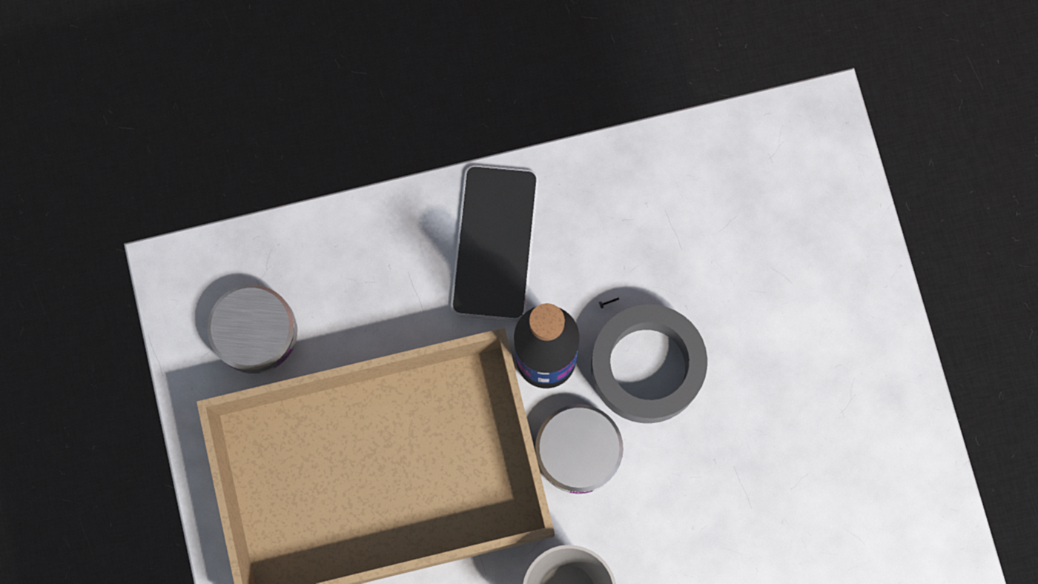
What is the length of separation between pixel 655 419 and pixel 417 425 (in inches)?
9.27

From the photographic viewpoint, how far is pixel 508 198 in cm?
170.0

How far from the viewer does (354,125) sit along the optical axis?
2.541 m

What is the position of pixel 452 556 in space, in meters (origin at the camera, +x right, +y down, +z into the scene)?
(-0.062, 0.246, 1.570)

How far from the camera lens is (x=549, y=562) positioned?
1582mm

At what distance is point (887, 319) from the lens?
168.1cm

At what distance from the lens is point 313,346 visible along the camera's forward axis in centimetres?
168.3

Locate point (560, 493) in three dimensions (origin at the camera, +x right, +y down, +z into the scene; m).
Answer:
(0.040, 0.197, 1.654)

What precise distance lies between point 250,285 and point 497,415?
0.274 m

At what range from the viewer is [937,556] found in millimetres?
1638

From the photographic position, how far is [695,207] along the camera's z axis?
170.4cm

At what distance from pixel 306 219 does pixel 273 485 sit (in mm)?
269

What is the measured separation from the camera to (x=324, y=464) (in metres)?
1.659

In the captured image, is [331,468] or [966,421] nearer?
[331,468]

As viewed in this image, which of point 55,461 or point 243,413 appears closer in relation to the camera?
point 243,413

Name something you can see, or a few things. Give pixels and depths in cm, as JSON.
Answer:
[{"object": "can", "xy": [252, 329], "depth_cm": 165.1}]

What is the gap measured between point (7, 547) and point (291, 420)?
3.126 ft
